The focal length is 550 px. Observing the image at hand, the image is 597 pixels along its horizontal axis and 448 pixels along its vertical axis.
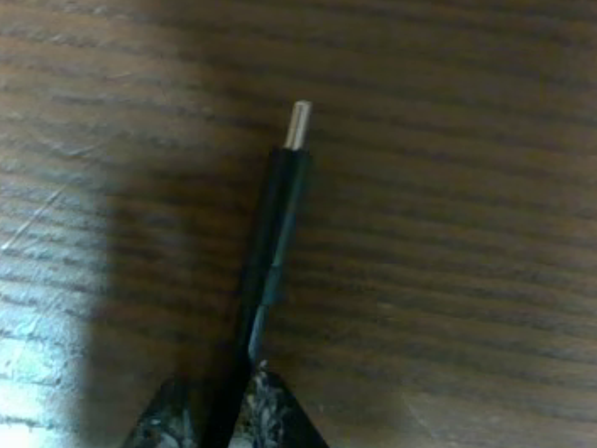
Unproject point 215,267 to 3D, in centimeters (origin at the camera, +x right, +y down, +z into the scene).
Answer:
(-1.4, 0.8, 9.3)

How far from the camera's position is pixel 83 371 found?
0.302 ft

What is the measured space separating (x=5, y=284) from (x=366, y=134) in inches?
2.62

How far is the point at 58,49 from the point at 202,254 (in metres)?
0.04

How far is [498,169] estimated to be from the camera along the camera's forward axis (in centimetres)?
9.7

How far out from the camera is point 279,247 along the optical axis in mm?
92

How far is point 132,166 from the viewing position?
8.9cm

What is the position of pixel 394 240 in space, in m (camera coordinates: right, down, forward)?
(0.016, 0.003, 0.096)

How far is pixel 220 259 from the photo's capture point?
93 millimetres

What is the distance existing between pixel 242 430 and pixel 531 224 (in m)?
0.06

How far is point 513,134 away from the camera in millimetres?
96

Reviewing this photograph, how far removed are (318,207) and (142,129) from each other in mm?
32

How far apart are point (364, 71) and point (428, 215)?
26mm

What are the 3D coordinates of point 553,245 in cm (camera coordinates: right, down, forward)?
(4.2, 0.4, 9.9)

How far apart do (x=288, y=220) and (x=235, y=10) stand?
3.5cm

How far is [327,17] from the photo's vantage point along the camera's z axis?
90mm

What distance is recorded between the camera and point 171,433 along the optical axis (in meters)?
0.07

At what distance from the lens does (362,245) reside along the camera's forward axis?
0.313ft
